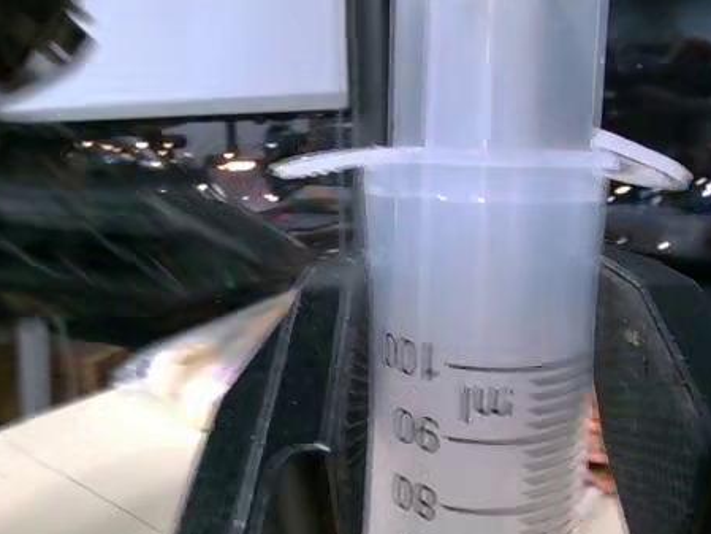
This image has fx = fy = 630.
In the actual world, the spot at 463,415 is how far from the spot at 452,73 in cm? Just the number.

4.4

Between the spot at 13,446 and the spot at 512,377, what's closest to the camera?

spot at 512,377

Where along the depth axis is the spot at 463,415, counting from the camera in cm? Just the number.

8.1

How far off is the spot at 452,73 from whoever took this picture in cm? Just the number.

7.8

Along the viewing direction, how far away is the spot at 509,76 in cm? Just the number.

7.7

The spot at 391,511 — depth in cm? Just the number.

8.6

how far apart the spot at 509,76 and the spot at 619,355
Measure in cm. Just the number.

3.7

